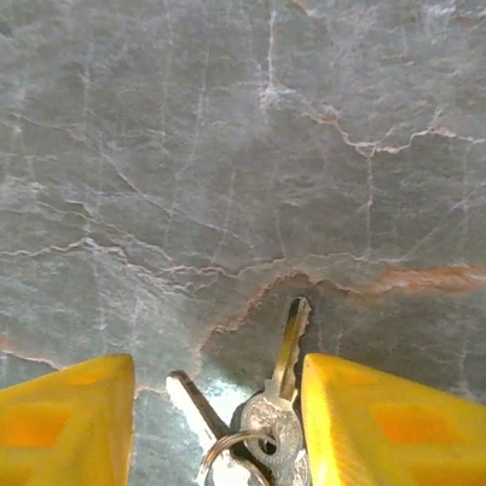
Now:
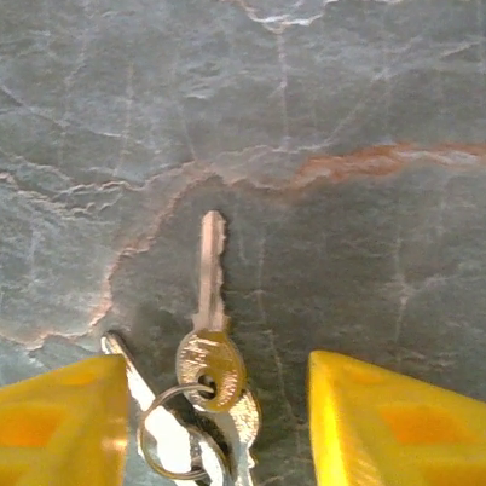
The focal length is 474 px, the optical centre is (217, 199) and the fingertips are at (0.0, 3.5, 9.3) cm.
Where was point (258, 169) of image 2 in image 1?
[340, 273]
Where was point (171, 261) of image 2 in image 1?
[256, 342]
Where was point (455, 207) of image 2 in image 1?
out of view
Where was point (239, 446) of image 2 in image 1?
out of view
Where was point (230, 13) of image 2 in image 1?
[326, 135]
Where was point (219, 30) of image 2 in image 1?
[315, 148]
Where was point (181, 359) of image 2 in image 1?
[248, 414]
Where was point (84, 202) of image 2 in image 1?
[183, 281]
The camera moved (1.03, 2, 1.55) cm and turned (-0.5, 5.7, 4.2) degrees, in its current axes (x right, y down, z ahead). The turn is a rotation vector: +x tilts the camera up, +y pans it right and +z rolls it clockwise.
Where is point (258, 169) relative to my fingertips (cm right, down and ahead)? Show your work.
Same point in image 1: (340, 273)
Lens distortion: small
Without the rotation = (340, 273) rotated by (0.5, -5.7, -4.2) degrees = (295, 260)
Shift in y = 260 − 169 = 91 px
Pixels from centre = 260 − 199 = 61 px
Depth = (focal length × move down − pixels from centre × move ahead) ÷ shift = (474 × 2 − 61 × 1.55) ÷ 91 = (948 − 94.55) ÷ 91 = 853.45 ÷ 91 = 9.4 cm
Right of the camera = (x − centre x) × depth ÷ focal length = (258 − 217) × 9.4 ÷ 474 = 0.8 cm
Down from the camera = (y − centre y) × depth ÷ focal length = (169 − 199) × 9.4 ÷ 474 = -0.6 cm
From the fingertips = (right, down, depth) − fingertips = (0.8, -0.6, 9.4) − (0.0, 3.5, 9.3) = (0.8, -4.1, 0.1) cm
Between the fingers? no
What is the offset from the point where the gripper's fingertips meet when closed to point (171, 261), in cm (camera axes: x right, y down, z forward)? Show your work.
Same point in image 1: (256, 342)
Lens distortion: small
Without the rotation = (256, 342) rotated by (0.5, -5.7, -4.2) degrees = (219, 335)
Shift in y = 335 − 261 = 74 px
Pixels from centre = 335 − 199 = 136 px
Depth = (focal length × move down − pixels from centre × move ahead) ÷ shift = (474 × 2 − 136 × 1.55) ÷ 74 = (948 − 210.8) ÷ 74 = 737.2 ÷ 74 = 10.0 cm
Right of the camera = (x − centre x) × depth ÷ focal length = (171 − 217) × 10.0 ÷ 474 = -1.0 cm
Down from the camera = (y − centre y) × depth ÷ focal length = (261 − 199) × 10.0 ÷ 474 = 1.3 cm
From the fingertips = (right, down, depth) − fingertips = (-1.0, 1.3, 10.0) − (0.0, 3.5, 9.3) = (-1.0, -2.2, 0.7) cm
Between the fingers? no
